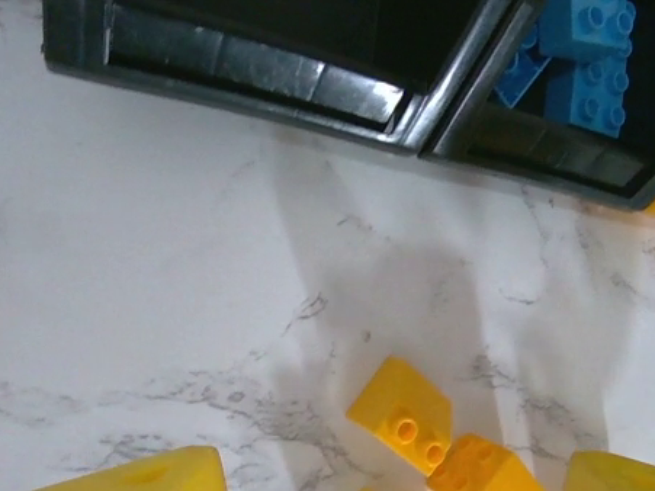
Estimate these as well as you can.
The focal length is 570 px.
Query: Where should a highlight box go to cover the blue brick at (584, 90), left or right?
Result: Right.
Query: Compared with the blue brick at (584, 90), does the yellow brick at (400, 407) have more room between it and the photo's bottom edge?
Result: No.
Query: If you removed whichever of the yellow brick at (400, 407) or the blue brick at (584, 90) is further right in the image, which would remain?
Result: The yellow brick.
